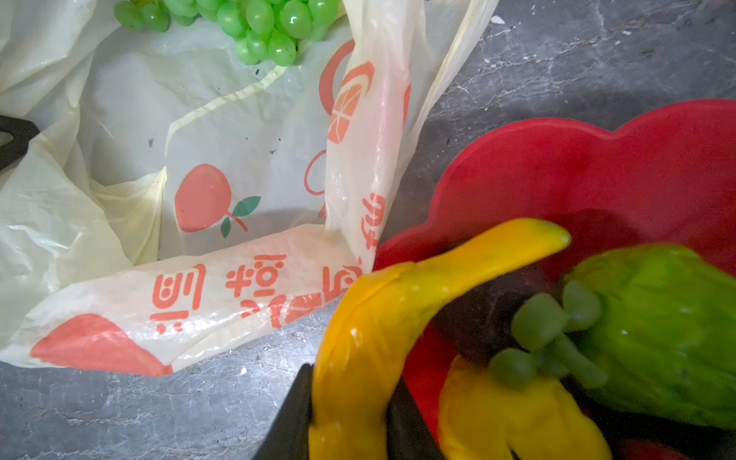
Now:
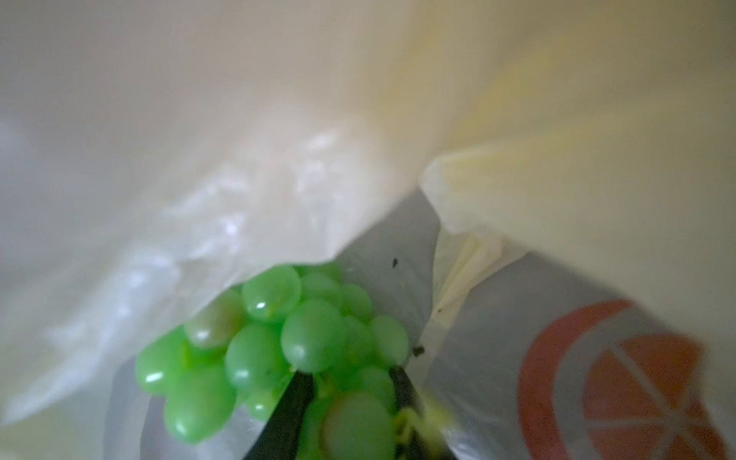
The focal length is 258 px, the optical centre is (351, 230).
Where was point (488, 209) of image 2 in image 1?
out of view
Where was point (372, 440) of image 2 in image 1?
out of view
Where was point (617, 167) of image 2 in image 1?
out of view
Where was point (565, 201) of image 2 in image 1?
out of view
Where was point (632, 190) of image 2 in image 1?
out of view
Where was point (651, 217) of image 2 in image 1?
out of view
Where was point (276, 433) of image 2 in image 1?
on the gripper
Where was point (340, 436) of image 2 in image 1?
out of view
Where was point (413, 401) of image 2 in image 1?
on the gripper
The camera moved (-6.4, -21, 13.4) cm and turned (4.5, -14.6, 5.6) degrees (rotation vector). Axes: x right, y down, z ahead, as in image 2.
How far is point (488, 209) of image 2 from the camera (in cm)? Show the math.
In image 1: out of view, so can't triangulate
Depth by eye ~ 10.1 cm
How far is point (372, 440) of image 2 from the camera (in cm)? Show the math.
In image 1: out of view, so can't triangulate
Depth by eye ~ 6.4 cm
